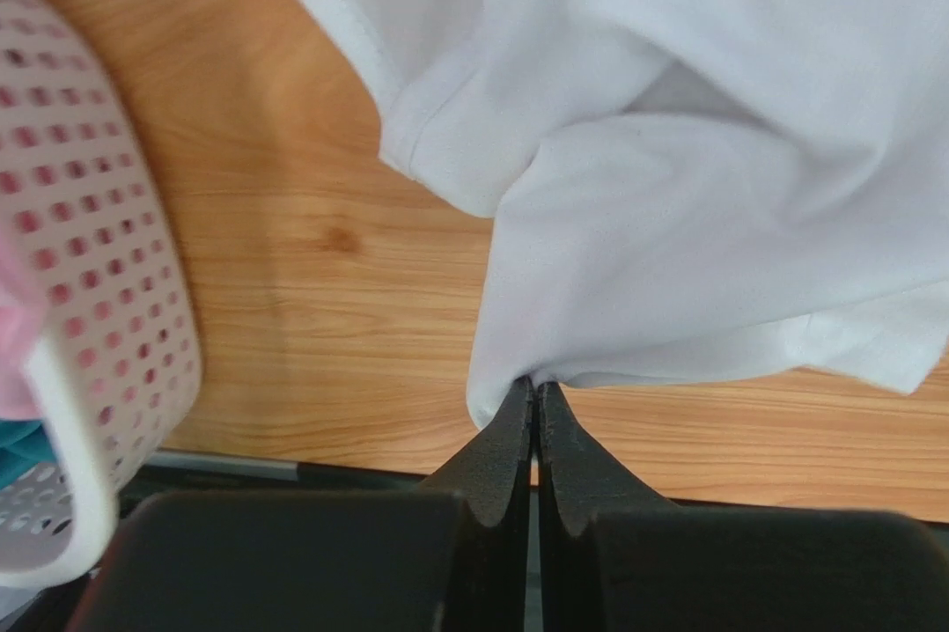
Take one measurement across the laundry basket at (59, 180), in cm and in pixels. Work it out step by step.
Physical span ~ 19.4 cm
Opposite edges: (84, 44), (84, 571)
Apparent span = 571 - 44 = 527 px
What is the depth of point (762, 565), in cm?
3.1
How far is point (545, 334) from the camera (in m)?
0.195
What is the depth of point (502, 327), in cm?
20.4
